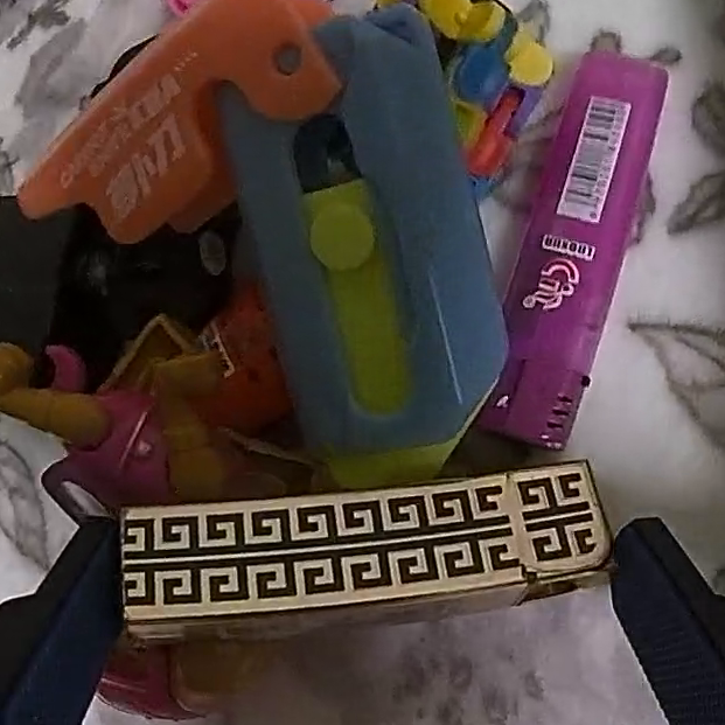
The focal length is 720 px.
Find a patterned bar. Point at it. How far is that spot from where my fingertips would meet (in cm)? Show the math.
Where the fingertips would meet: at (373, 533), depth ≈ 12.9 cm
Patterned bar: at (465, 543), depth ≈ 10.7 cm
Ahead = object depth − fingertip depth = 10.7 − 12.9 = -2.2 cm
Right of the fingertips ≈ 1.4 cm
Down from the fingertips ≈ -0.4 cm
Total distance = √(ahead² + right² + down²) = √((-2.2)² + 1.4² + (-0.4)²) = 2.6 cm
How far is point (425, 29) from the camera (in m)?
0.105
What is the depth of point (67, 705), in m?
0.081
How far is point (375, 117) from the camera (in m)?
0.104
